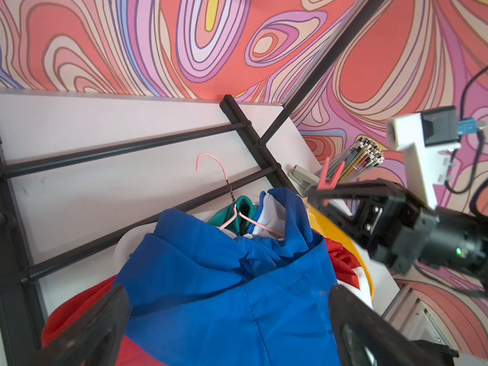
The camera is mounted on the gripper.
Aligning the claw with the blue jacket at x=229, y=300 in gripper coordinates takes 0.4 centimetres right and 10.2 centimetres down.
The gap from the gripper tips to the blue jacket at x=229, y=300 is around 12.2 centimetres.
